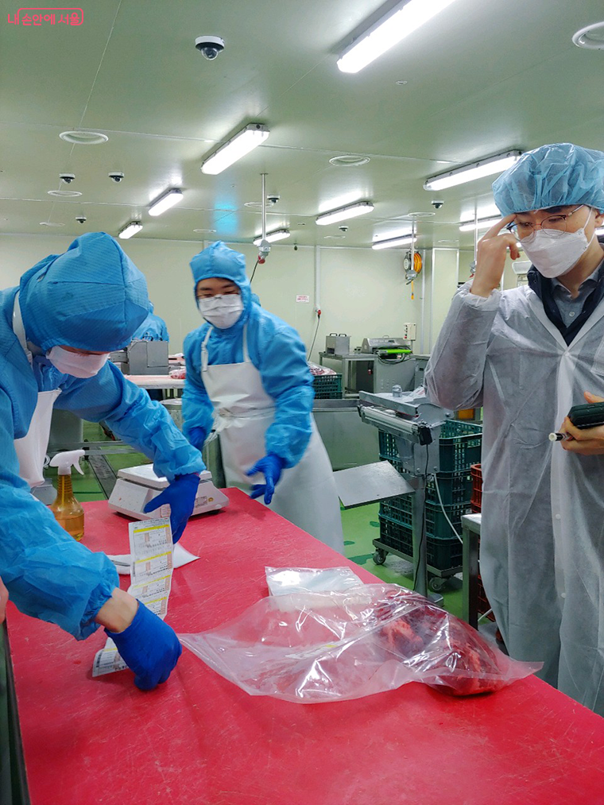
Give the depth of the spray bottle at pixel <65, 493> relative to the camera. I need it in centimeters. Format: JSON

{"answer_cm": 194.6}

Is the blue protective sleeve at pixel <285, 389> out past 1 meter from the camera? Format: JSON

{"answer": true}

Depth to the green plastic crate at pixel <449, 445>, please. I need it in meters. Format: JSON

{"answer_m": 3.065}

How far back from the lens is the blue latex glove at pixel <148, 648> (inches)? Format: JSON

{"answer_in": 54.0}

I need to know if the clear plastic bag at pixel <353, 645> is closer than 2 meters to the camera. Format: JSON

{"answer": true}

